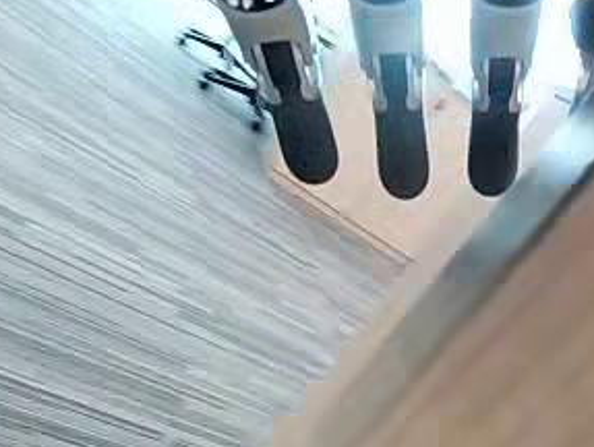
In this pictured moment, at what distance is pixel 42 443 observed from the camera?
0.866m

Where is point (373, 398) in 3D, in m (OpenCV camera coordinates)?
(0.014, 0.033, 0.120)

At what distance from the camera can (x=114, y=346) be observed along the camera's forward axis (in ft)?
3.586

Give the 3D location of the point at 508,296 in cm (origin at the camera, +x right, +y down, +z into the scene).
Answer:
(3.5, 1.2, 10.4)

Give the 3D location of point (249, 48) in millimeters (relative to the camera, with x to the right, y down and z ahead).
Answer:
(-9, -35, 140)

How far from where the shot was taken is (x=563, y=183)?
102 millimetres

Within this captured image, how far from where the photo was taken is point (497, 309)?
10.5 cm

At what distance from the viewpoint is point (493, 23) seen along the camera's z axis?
130mm

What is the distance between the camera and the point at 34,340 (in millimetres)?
1013

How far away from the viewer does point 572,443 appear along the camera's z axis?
10.6 cm

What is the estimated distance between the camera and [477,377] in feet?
0.355

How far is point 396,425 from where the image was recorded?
0.371 ft
